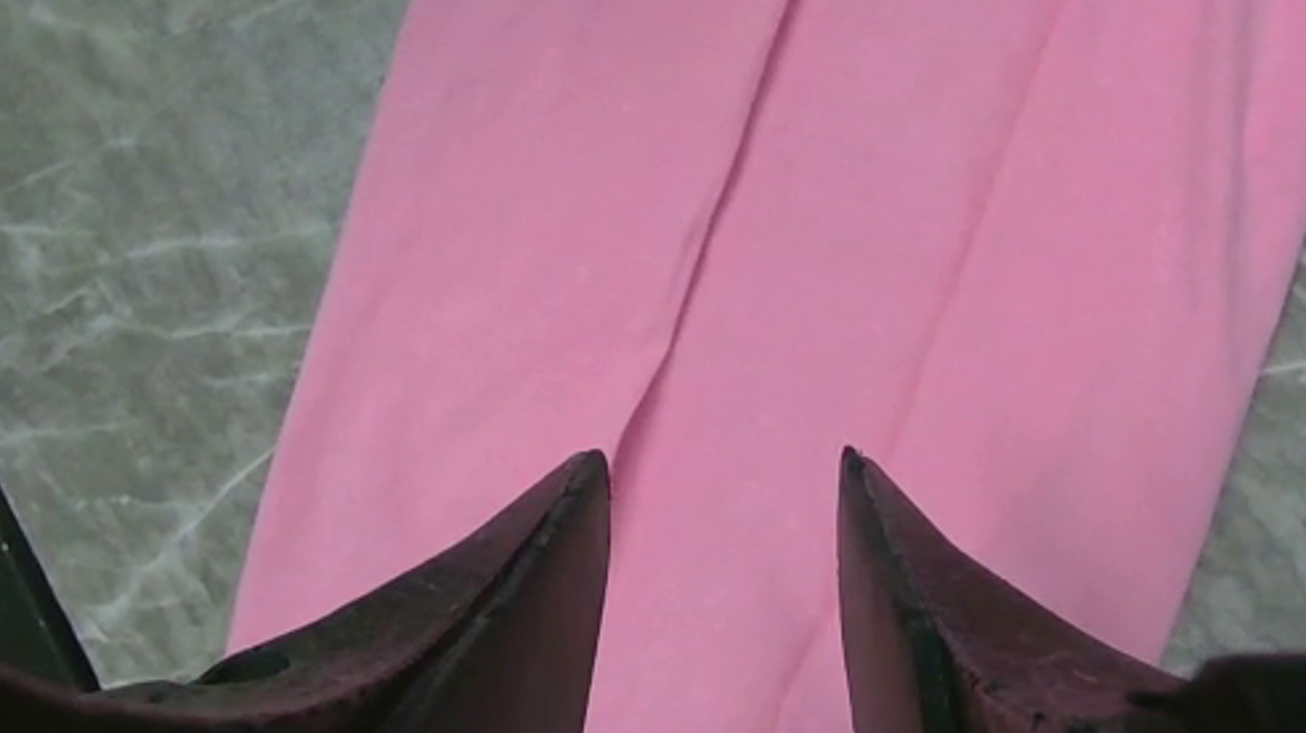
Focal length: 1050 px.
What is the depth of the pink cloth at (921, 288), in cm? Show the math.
Real size ≈ 26.1 cm
Opposite edges: (381, 109), (1245, 396)
Size in pixels = √((1245 − 381)² + (396 − 109)²) = 910 px
Depth = focal length × real size / size in pixels = 1050 × 26.1 / 910 = 30.1 cm
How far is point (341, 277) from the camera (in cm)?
31.9
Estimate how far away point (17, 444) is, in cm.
34.5
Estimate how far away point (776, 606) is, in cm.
30.1
